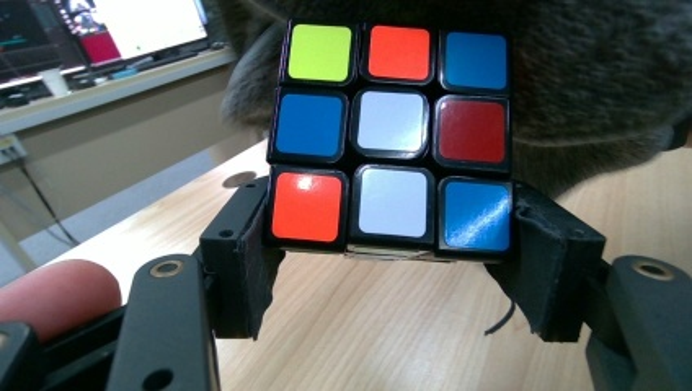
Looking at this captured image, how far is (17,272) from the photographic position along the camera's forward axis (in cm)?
132.8

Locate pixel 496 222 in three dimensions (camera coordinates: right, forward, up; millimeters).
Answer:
(38, 87, -7)

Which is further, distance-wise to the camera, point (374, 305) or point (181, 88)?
point (181, 88)

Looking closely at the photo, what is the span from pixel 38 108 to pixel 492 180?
1.616 m

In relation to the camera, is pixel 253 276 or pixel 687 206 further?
pixel 687 206

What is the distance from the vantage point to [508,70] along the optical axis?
9.2 cm

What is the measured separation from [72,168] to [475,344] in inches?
62.45

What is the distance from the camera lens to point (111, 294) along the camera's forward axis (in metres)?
0.072

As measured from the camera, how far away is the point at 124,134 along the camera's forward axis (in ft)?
4.812

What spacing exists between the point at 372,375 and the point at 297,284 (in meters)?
0.104

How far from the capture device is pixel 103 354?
61 mm

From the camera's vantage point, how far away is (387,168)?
0.088m

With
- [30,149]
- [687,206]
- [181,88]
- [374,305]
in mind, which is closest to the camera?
[374,305]

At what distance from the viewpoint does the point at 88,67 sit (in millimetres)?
1637

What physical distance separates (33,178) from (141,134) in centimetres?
41.0

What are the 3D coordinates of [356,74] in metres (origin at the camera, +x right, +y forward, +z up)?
(0.003, 0.093, 0.032)

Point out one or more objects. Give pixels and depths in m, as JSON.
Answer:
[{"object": "cube", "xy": [392, 134], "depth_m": 0.090}]

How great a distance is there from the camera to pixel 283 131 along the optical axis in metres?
0.091
